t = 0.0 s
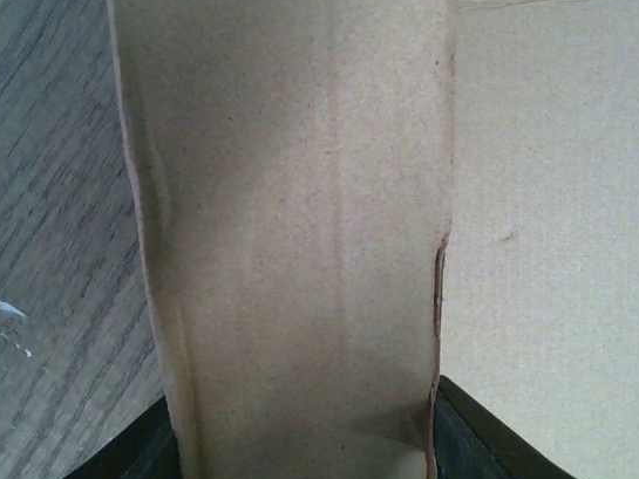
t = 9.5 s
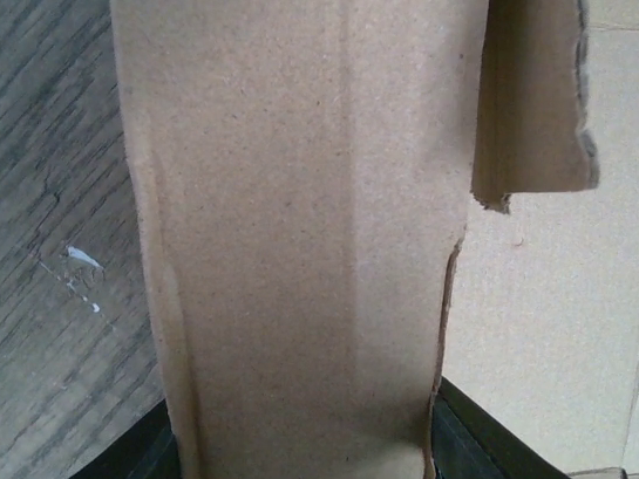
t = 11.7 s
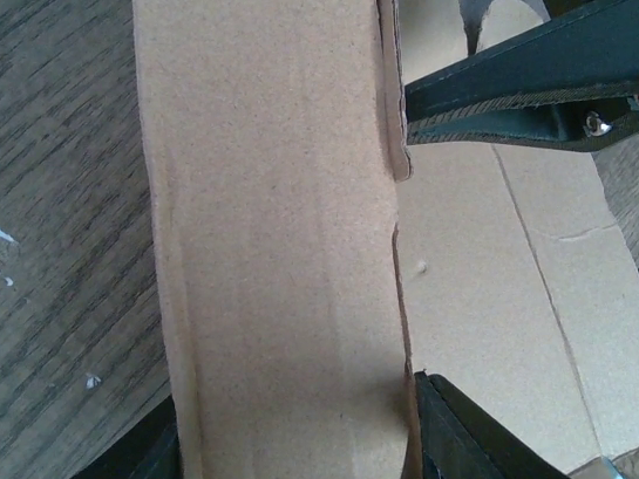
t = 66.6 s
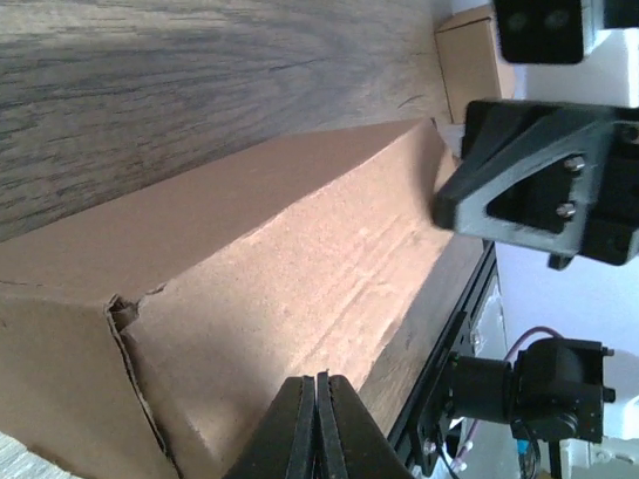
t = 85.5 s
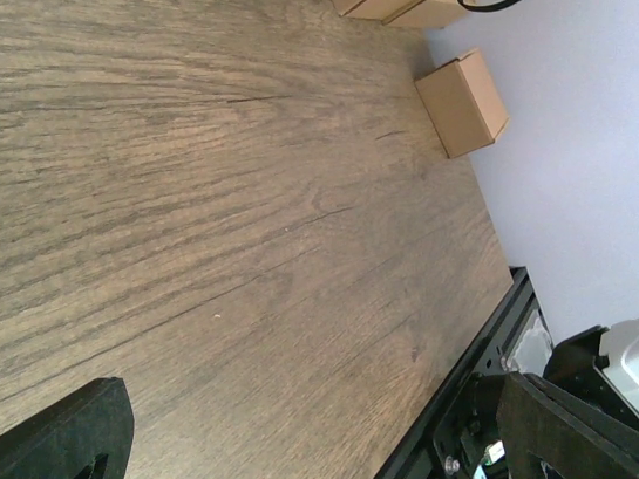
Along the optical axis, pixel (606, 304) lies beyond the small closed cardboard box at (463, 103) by twelve centimetres.
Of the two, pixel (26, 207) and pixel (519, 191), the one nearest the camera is pixel (26, 207).
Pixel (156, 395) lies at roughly twenty-four centimetres from the camera.
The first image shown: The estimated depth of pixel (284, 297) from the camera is seven centimetres.
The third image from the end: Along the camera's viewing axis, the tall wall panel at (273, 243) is eight centimetres out.
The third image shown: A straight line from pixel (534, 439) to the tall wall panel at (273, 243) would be twenty-three centimetres long.
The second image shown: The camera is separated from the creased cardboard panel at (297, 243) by seven centimetres.
